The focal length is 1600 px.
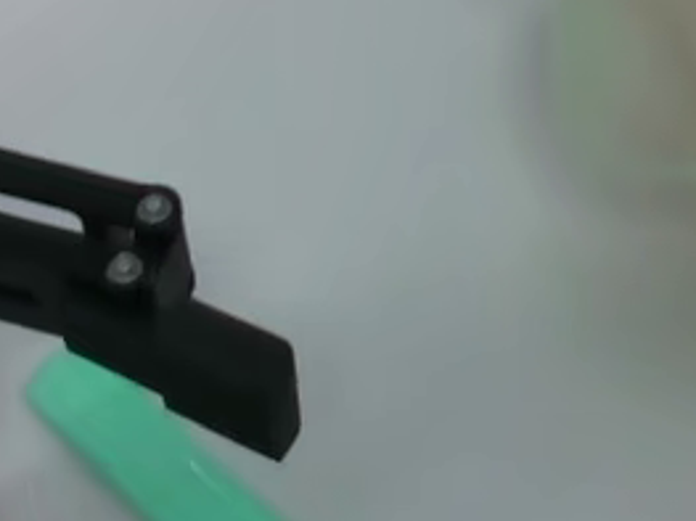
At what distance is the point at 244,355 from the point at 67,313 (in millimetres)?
24

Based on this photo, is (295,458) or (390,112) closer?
(295,458)

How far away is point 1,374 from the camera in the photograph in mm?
325

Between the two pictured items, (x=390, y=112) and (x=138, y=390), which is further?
(x=390, y=112)

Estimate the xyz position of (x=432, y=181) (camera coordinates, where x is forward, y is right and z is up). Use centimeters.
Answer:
(33.5, 1.8, 1.7)

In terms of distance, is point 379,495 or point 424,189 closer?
point 379,495

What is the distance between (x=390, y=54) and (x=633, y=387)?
0.362ft

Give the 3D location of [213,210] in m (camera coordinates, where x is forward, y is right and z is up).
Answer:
(0.342, -0.029, 0.011)

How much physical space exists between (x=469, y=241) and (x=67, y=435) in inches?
3.40

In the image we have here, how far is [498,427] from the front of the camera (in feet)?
0.95

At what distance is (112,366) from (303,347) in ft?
0.32

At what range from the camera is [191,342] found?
0.21 metres

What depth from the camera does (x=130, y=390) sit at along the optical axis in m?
0.30

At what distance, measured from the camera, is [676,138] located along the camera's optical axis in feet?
1.04

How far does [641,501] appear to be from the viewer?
27.4 cm

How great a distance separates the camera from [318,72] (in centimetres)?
36.4

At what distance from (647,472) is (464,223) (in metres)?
0.07

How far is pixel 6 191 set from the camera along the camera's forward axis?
0.22 meters

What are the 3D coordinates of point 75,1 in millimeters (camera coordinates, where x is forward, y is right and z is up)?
(399, -66, 64)

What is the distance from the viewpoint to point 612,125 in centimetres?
33.3

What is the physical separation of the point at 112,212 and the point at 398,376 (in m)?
0.10
